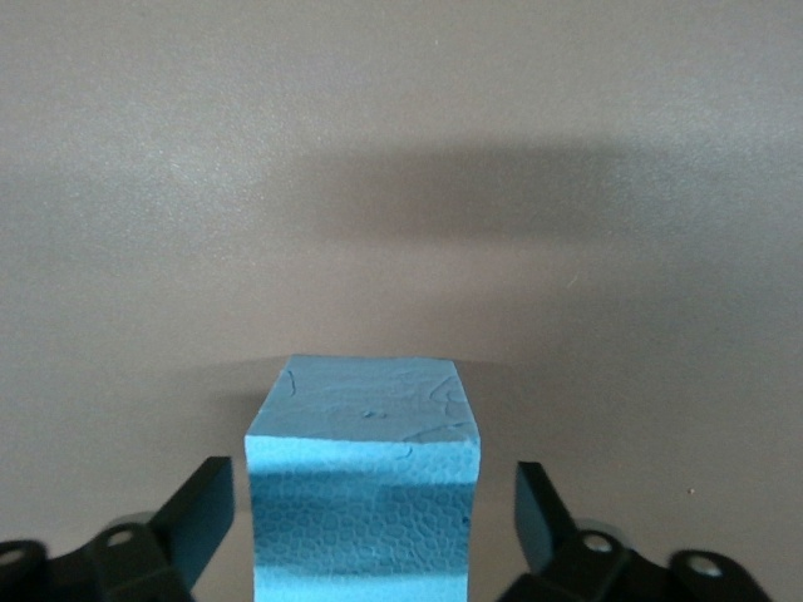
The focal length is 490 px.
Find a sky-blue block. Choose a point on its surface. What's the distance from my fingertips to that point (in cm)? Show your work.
Where the fingertips would meet: at (374, 490), depth: about 16.4 cm
Sky-blue block: at (364, 444), depth: about 11.3 cm
Forward = object depth - fingertip depth = 11.3 - 16.4 = -5.1 cm
Right of the fingertips: about 0.1 cm
Down from the fingertips: about -3.0 cm
Straight-line distance = sqrt(forward^2 + right^2 + down^2) = sqrt((-5.1)^2 + 0.1^2 + (-3.0)^2) = 5.9 cm
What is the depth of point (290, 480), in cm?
11.5
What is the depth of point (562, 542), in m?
0.112
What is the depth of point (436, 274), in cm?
16.5
